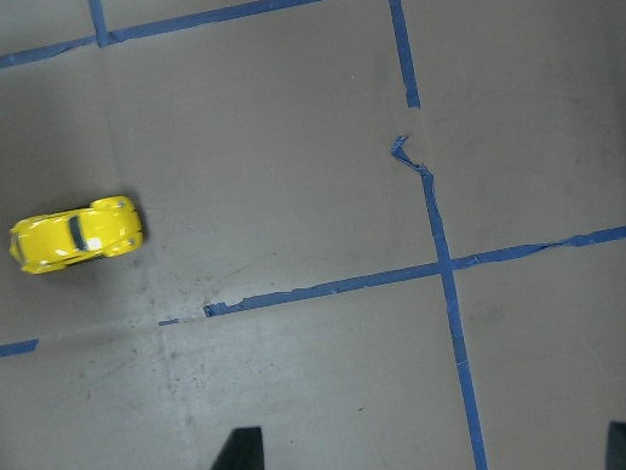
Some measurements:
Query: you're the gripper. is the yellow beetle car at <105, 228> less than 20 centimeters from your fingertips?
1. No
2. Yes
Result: 1. No
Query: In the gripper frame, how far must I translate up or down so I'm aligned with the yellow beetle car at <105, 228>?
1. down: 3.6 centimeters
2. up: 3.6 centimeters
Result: 2. up: 3.6 centimeters
